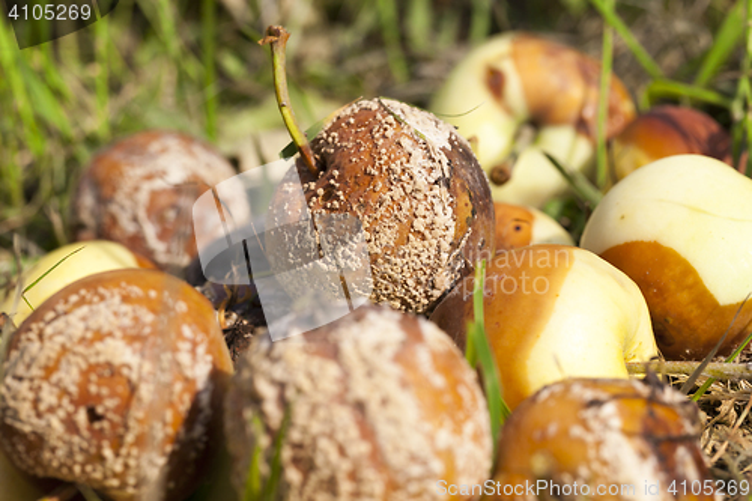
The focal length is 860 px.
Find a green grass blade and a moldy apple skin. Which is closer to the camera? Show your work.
Green grass blade: at (486, 358), depth ≈ 19.9 cm
Moldy apple skin: at (396, 199), depth ≈ 24.2 cm
Depths: 19.9 < 24.2
Answer: green grass blade
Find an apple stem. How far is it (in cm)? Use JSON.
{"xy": [283, 95], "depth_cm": 24.6}
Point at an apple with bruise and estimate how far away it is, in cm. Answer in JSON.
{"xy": [554, 318], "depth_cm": 23.1}
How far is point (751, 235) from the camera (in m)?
0.259
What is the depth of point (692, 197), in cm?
26.5
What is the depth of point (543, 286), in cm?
23.7
